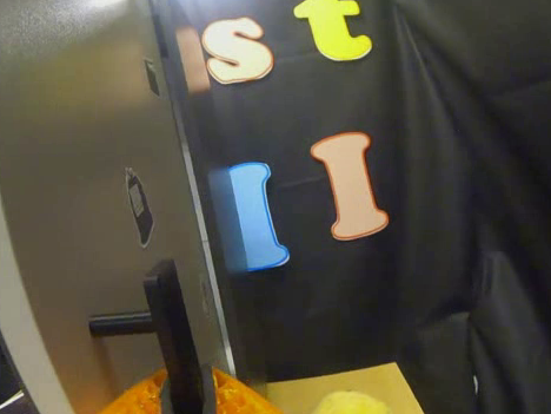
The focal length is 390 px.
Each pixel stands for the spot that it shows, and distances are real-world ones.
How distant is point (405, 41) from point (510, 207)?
16.89 inches

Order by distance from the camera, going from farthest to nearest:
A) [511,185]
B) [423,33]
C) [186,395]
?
[423,33] > [511,185] > [186,395]

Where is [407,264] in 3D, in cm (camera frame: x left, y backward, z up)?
(-27.8, -73.0, -13.0)

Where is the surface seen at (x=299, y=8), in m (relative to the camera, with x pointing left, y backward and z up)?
(-0.074, -0.679, 0.464)

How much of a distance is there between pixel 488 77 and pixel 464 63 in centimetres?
6.8

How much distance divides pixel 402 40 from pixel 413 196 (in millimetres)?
371

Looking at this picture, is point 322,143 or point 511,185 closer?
point 511,185

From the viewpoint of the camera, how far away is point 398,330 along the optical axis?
74.2cm

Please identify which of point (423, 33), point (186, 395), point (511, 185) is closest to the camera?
point (186, 395)

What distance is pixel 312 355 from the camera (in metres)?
0.723

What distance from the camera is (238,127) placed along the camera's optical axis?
2.183 feet

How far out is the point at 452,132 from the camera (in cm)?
67.2

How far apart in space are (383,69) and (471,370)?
0.732 meters

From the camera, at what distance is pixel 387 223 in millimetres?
725

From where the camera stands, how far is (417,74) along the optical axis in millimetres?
695

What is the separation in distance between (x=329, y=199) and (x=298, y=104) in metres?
0.211

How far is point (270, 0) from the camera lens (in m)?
0.670

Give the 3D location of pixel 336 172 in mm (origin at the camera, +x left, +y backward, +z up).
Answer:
(-117, -701, 73)

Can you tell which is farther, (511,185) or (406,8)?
(406,8)

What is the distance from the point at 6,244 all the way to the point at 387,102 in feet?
2.459

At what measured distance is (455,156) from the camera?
0.678 m

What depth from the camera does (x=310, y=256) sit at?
2.312 feet
